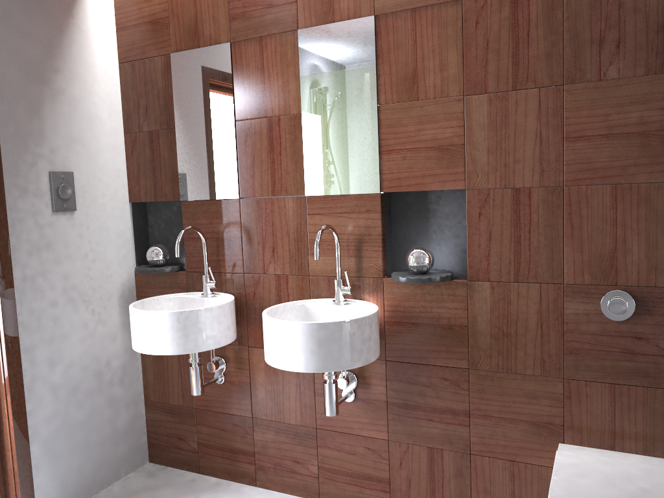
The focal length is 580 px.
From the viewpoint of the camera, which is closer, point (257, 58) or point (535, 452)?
point (535, 452)

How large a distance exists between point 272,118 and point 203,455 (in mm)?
1560

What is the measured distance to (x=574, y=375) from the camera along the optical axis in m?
1.89

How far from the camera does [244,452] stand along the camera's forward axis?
2547 mm

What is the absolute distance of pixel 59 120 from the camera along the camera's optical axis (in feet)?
7.72

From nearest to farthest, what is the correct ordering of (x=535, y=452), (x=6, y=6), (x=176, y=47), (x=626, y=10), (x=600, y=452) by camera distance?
(x=626, y=10), (x=600, y=452), (x=535, y=452), (x=6, y=6), (x=176, y=47)

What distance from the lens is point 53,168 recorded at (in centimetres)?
233

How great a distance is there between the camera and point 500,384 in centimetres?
201

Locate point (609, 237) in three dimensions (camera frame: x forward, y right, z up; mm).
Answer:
(1800, 868, 36)

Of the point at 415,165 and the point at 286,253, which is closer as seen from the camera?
the point at 415,165

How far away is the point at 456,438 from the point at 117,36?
2.25 metres

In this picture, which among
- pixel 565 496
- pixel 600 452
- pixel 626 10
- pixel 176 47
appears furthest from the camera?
pixel 176 47

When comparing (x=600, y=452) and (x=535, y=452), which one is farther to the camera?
(x=535, y=452)

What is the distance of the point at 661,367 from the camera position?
1.77 meters

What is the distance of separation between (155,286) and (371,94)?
1.35m

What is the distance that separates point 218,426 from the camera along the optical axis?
260 centimetres

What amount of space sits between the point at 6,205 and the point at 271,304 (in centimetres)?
107

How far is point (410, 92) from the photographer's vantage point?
2.04 meters

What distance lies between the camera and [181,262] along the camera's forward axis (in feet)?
8.99

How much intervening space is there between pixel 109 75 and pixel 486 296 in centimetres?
189

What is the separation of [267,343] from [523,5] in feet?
4.56

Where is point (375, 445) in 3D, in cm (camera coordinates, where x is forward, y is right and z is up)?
(225, 17, -77)

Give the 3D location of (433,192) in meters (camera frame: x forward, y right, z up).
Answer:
(2.16, 0.38, 0.21)
